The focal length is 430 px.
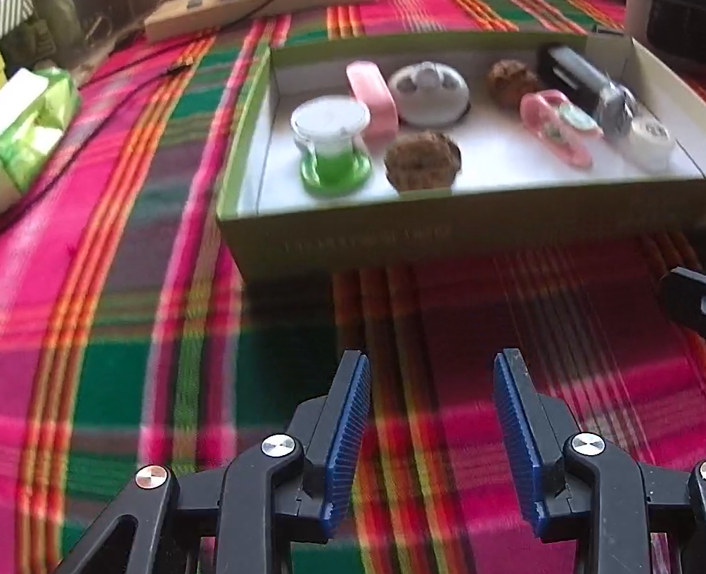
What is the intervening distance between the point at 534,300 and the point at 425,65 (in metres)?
0.142

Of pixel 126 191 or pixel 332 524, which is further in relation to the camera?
pixel 126 191

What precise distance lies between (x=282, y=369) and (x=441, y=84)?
166 mm

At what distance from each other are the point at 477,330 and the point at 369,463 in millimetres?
59

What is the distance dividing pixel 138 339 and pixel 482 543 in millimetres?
145

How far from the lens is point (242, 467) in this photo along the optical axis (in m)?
0.078

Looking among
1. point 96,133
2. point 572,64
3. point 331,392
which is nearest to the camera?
point 331,392

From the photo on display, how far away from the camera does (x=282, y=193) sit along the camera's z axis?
0.643 feet

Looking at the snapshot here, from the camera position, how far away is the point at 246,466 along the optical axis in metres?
0.078

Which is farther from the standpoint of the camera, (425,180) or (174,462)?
(425,180)

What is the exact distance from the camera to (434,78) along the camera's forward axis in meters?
0.209

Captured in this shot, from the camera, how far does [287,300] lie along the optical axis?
164 millimetres

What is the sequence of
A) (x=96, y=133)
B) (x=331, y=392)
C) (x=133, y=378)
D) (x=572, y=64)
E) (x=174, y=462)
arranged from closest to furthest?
(x=331, y=392)
(x=174, y=462)
(x=133, y=378)
(x=572, y=64)
(x=96, y=133)

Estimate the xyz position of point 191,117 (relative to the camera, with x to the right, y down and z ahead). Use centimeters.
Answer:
(-11.1, -10.8, 25.8)

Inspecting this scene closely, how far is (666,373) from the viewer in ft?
0.407

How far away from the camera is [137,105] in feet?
0.929

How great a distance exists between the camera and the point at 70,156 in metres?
0.253

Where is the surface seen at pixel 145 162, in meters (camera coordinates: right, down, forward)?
(-0.129, -0.071, 0.235)

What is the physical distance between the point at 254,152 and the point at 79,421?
0.141 meters

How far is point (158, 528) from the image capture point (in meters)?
0.062

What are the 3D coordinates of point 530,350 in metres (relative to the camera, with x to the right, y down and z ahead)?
(0.060, 0.023, 0.139)

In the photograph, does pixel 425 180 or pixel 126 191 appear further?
pixel 126 191

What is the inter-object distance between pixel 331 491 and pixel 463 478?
0.059 metres
